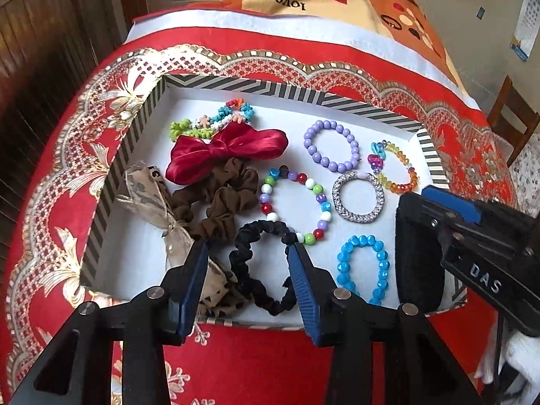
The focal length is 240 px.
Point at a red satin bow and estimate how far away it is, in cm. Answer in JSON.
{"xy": [193, 157], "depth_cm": 19.0}
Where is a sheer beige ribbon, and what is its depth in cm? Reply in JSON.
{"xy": [146, 195], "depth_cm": 16.5}
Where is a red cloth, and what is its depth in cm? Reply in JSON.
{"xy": [238, 382], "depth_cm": 13.5}
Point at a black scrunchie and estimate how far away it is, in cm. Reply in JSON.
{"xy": [249, 287], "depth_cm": 15.5}
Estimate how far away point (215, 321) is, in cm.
12.6
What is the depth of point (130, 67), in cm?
26.3
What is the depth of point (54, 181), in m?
0.198
